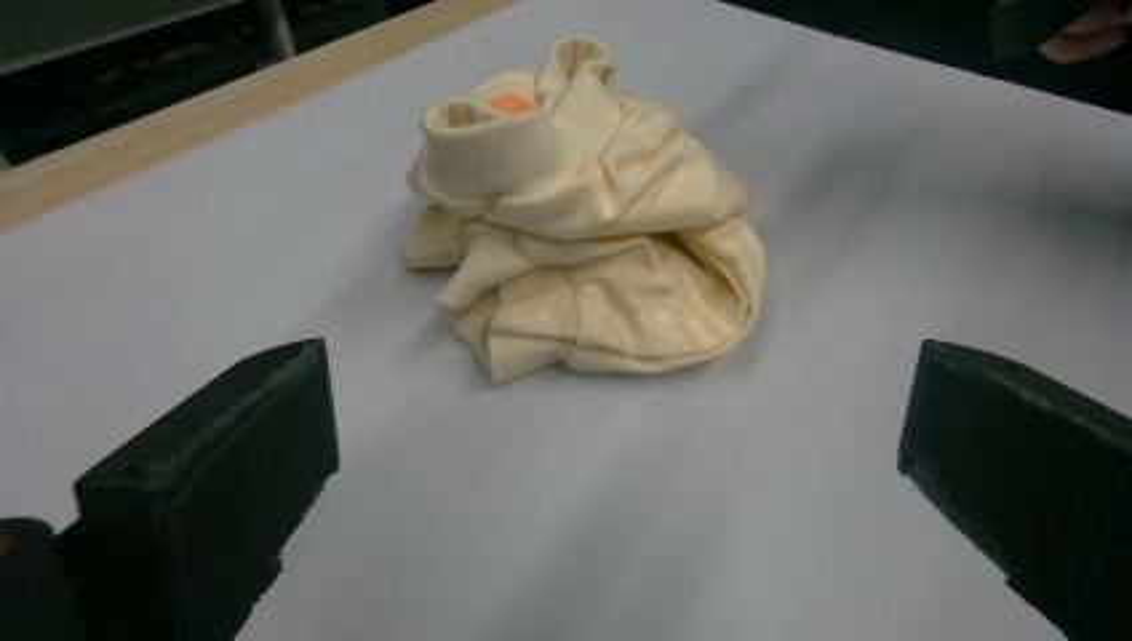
Question: Distance of the cloth @ (583, 217) from the lens, in millimeters?
Answer: 216 mm

Question: Any idea how wide the cloth @ (583, 217) is, in millimeters?
Answer: 135 mm

